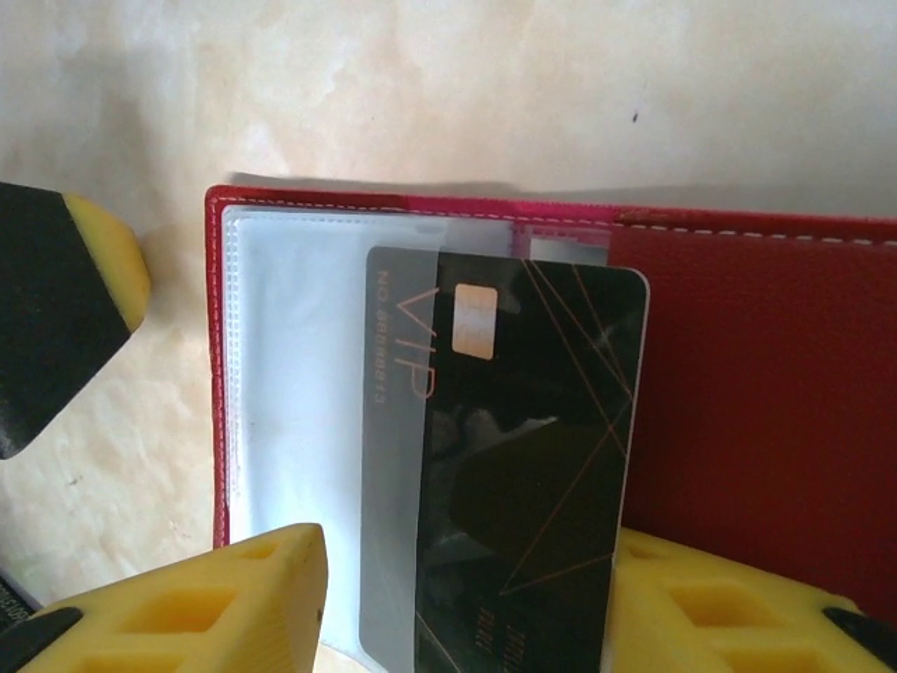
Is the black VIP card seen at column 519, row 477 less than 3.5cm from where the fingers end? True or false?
True.
